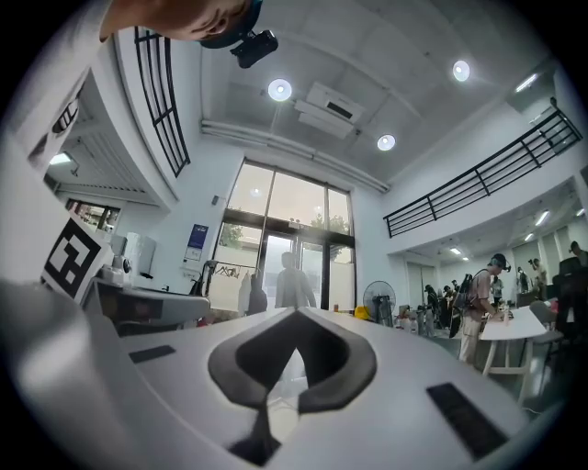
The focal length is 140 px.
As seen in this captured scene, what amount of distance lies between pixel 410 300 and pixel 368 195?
3.974 meters

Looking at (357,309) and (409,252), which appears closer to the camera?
(357,309)

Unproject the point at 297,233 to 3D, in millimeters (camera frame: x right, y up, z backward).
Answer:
(15, 122, -3304)

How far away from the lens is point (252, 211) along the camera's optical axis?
3.108m

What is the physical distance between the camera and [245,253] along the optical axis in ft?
9.319

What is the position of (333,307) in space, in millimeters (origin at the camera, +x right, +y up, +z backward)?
(821, -1524, -2824)

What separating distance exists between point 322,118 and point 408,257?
206.94 inches

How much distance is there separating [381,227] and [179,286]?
212.41 inches

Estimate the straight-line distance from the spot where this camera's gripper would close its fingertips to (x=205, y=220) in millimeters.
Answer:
2931

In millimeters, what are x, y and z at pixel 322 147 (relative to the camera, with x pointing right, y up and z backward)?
(858, 3091, -4163)

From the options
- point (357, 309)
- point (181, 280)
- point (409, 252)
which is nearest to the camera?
point (181, 280)

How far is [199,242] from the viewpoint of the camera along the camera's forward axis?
2262 millimetres

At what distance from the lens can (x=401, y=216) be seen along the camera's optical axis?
369.0 cm

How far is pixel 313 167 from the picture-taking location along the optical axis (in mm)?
3698

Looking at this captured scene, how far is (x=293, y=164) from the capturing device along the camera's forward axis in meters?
3.633

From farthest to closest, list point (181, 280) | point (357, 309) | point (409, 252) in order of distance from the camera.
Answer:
1. point (409, 252)
2. point (357, 309)
3. point (181, 280)

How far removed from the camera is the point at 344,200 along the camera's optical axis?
172.73 inches

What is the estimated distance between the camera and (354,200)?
4.219m

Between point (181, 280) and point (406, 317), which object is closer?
point (181, 280)

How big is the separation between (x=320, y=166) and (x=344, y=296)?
143.76 inches

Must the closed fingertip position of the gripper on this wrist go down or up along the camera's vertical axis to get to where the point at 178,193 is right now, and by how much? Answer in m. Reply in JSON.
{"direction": "up", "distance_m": 0.955}

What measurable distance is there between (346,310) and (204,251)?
346.9 cm

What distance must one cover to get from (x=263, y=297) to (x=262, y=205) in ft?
6.857

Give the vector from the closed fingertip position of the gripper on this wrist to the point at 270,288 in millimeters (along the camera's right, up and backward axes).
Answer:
(-532, -985, -2662)

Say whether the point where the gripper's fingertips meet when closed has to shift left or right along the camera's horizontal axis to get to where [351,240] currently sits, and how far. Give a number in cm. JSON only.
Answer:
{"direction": "right", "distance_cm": 158.5}

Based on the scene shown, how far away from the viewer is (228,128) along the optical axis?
2866 millimetres

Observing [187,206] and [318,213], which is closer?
[187,206]
